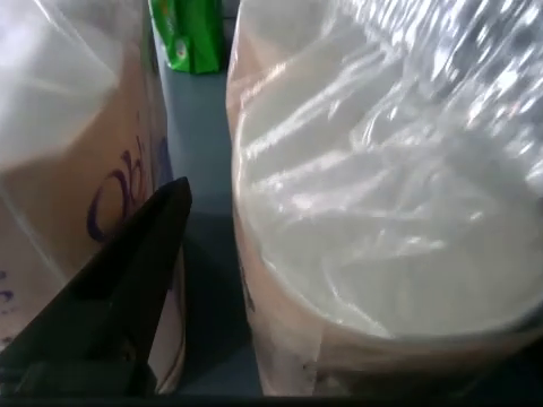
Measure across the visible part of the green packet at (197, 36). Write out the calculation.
Physical size: about 6.8 cm
Edges: (161, 36), (223, 36)
Size in pixels = 223 - 161 = 62 px
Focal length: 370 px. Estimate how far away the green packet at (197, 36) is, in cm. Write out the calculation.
Distance from the camera = focal length * physical size / size in pixels = 370 * 6.8 / 62 = 40.6 cm
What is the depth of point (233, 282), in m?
0.26
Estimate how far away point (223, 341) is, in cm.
23.1
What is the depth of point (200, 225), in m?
0.30
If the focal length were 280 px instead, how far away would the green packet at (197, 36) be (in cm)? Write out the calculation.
Distance from the camera = focal length * physical size / size in pixels = 280 * 6.8 / 62 = 30.7 cm
